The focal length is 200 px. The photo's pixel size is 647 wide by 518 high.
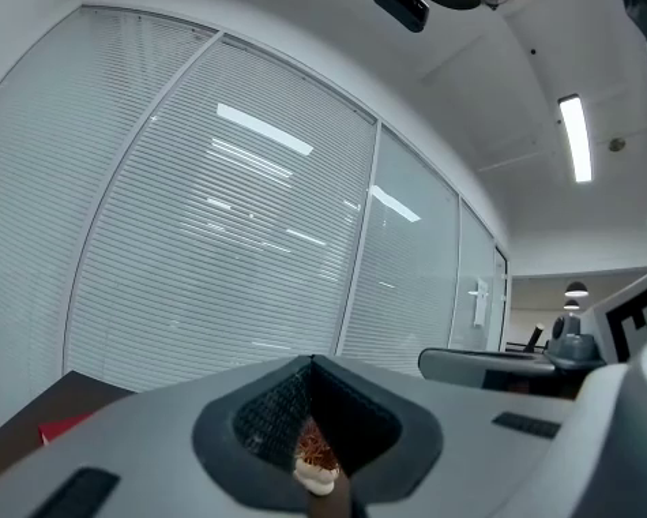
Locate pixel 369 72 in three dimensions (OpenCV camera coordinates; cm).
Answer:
(35.0, -133.8, 117.2)

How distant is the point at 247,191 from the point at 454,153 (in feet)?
6.53

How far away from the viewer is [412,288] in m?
1.15

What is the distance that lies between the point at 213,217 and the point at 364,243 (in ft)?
2.19

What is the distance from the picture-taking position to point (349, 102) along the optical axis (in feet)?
3.39

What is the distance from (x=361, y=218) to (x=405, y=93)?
1.33 m

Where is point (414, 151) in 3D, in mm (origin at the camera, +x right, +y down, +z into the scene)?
(638, -740, 1279)

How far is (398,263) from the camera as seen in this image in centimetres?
110.0

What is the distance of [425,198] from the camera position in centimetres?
130.4

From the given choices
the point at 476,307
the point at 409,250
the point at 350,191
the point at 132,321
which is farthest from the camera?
the point at 476,307

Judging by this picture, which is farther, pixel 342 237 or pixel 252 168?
pixel 342 237

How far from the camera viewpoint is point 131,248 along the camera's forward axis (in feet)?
1.68

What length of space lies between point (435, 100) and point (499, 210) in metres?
1.71

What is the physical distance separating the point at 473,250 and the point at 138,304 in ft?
7.57

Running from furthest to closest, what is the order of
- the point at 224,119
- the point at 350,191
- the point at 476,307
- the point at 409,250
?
the point at 476,307 → the point at 409,250 → the point at 350,191 → the point at 224,119

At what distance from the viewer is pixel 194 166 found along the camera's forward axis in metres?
0.63

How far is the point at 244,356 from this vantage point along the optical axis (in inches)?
26.68

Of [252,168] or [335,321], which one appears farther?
[335,321]

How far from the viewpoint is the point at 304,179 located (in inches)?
33.66

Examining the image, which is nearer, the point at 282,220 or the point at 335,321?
the point at 282,220

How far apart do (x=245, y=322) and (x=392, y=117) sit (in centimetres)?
151.3

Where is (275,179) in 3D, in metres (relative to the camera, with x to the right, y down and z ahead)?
(-0.191, -0.324, 0.787)

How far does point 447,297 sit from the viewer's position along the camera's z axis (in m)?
1.37
